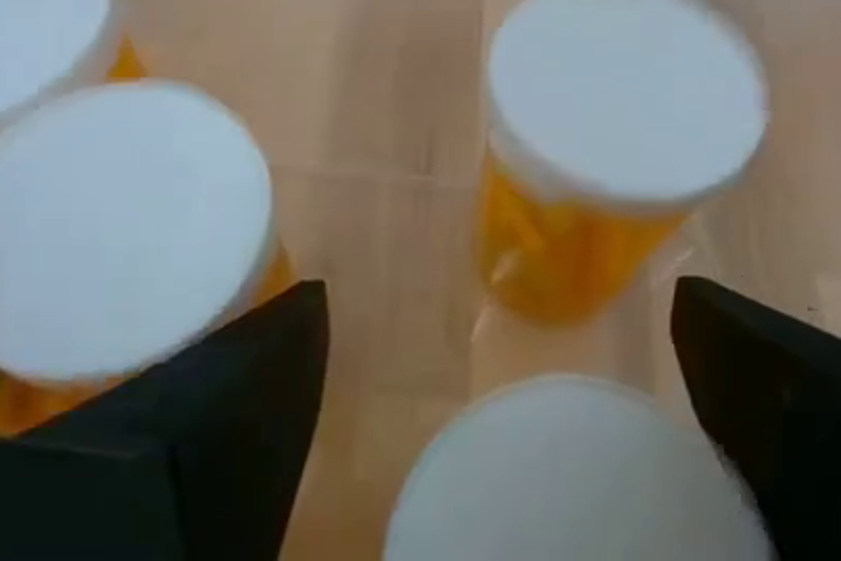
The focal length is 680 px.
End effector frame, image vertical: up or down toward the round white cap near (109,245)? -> In the camera picture, the vertical way to aim at the round white cap near (109,245) is up.
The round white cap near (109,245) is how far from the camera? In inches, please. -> From where the picture was taken, the round white cap near (109,245) is about 3.4 in away.
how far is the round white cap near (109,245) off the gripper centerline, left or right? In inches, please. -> Taken left-right from the claw, the round white cap near (109,245) is located 2.1 in left.
